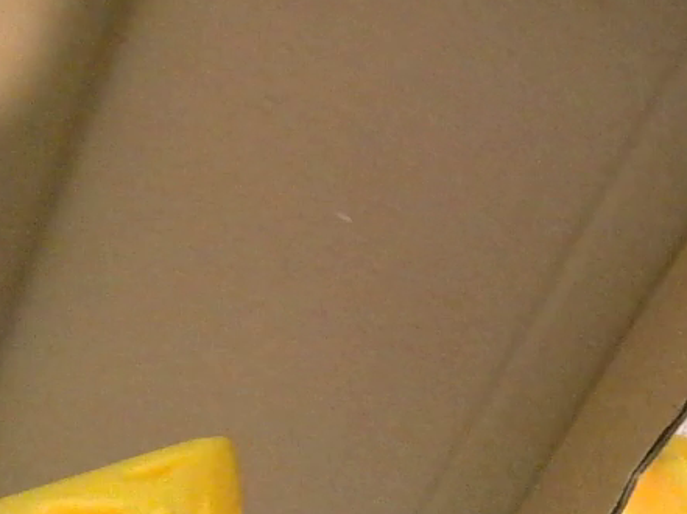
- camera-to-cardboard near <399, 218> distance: 15.0 cm
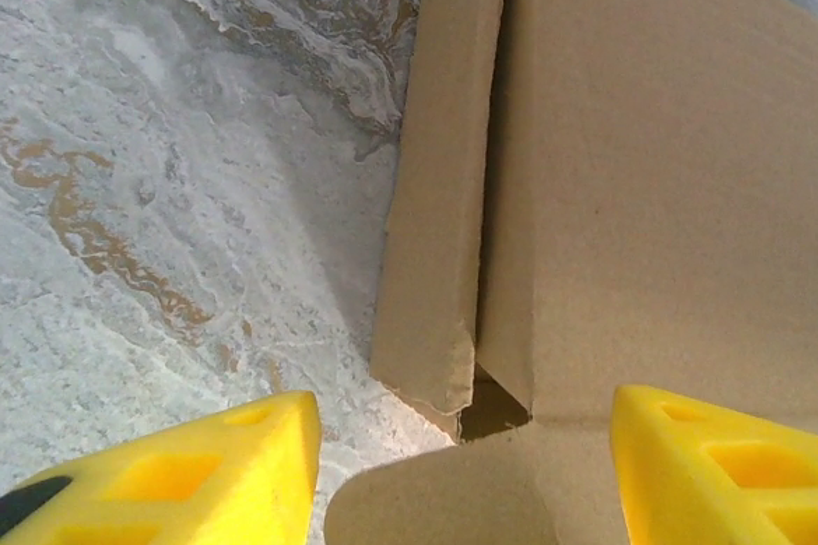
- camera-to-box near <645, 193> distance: 15.8 cm
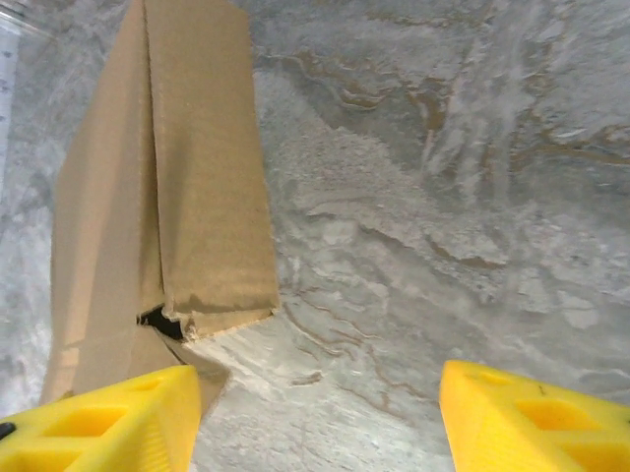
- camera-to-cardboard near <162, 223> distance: 13.8 cm
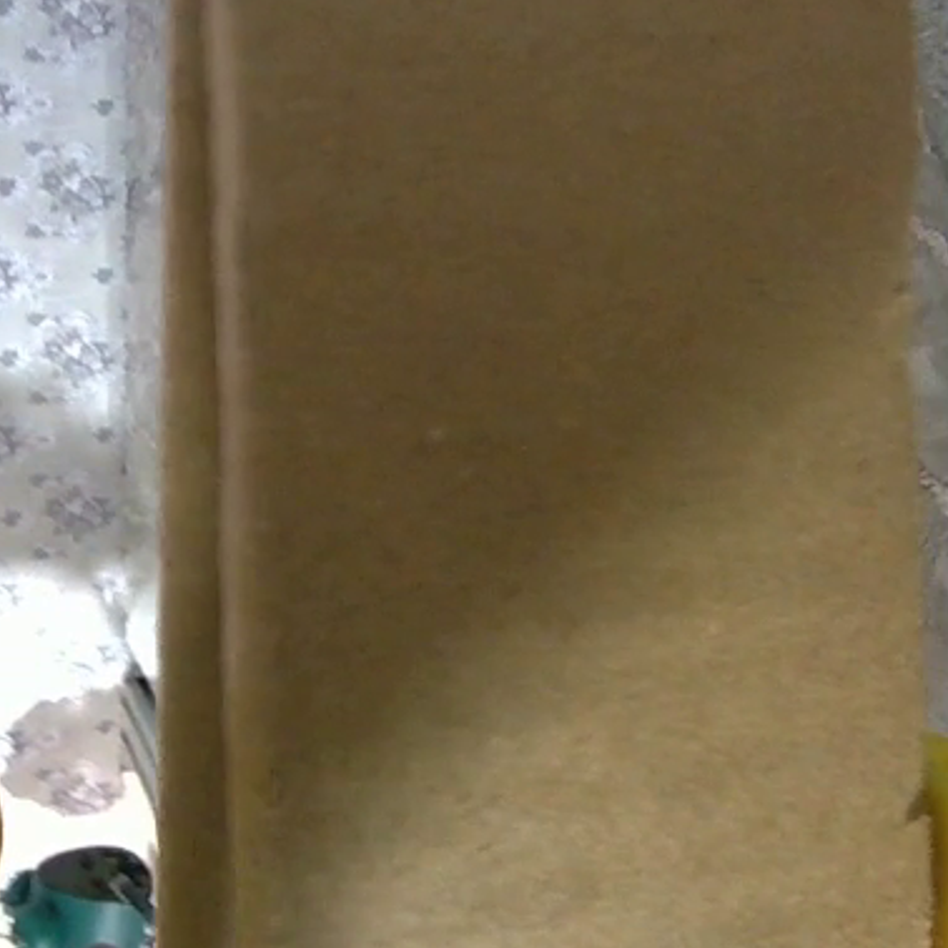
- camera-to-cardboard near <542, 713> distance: 6.6 cm
